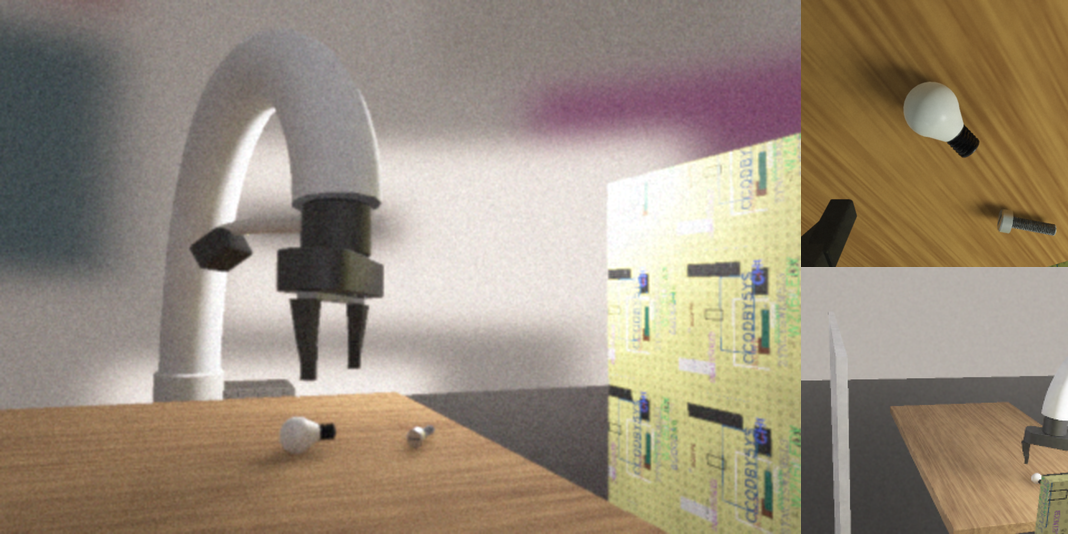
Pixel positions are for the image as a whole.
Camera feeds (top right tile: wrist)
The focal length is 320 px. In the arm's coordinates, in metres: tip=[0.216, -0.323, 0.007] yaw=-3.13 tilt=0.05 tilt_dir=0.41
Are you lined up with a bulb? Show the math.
Bulb: at (939, 116)
Spot straight below the gripper: (981, 130)
Gap right in the image ≈ -0.020 m
Gap up in the image ≈ 0.024 m
Image right, in the arm's axes = (cos(yaw), sin(yaw)) = (cos(-3.13), sin(-3.13)) = (-1.000, -0.012)
Image up, in the arm's axes = (-sin(yaw), cos(yaw)) = (0.012, -1.000)
Move = gap right · image right + gap up · image up = -0.020 · (-1.000, -0.012) + 0.024 · (0.012, -1.000) = (0.020, -0.024) m
New position = tip + move = (0.216, -0.323) + (0.020, -0.024) = (0.236, -0.347) m
Length of the move = √(0.020² + (-0.024)²) = 0.031 m
Lined up (within 0.02 m)? 0.031 ≥ 0.02, so no
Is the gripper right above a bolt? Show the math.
Bolt: at (1023, 223)
Spot straight below the gripper: (981, 130)
Gap right in the image ≈ 0.029 m
Gap up in the image ≈ -0.067 m
Image right, in the arm's axes = (cos(yaw), sin(yaw)) = (cos(-3.13), sin(-3.13)) = (-1.000, -0.012)
Image up, in the arm's axes = (-sin(yaw), cos(yaw)) = (0.012, -1.000)
Move = gap right · image right + gap up · image up = 0.029 · (-1.000, -0.012) + (-0.067) · (0.012, -1.000) = (-0.030, 0.067) m
New position = tip + move = (0.216, -0.323) + (-0.030, 0.067) = (0.186, -0.256) m
Length of the move = √((-0.030)² + 0.067²) = 0.073 m
Lined up (within 0.02 m)? 0.073 ≥ 0.02, so no
